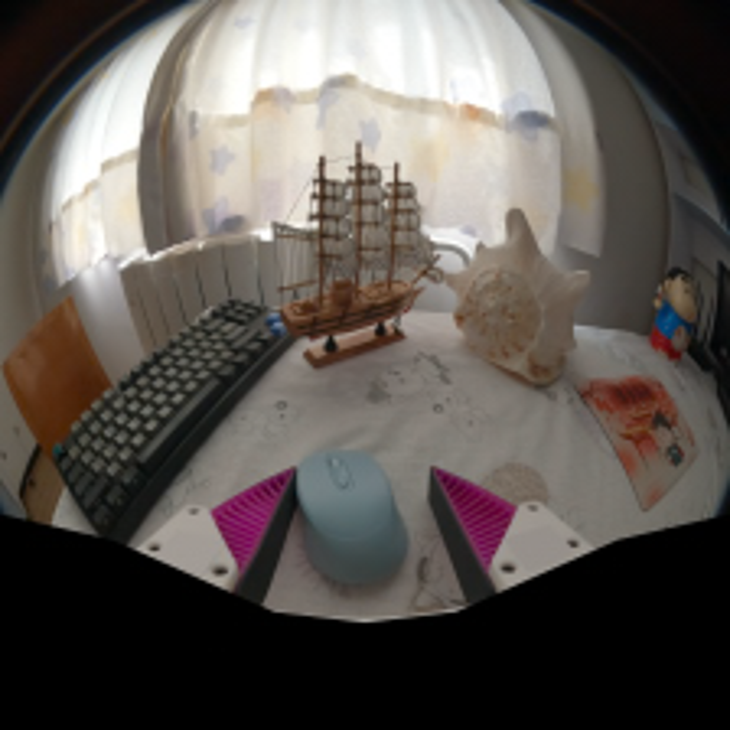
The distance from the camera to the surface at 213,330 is thirty-one centimetres.
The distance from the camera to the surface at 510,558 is seven centimetres.
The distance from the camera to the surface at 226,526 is nine centimetres.
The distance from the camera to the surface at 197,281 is fifty-eight centimetres.
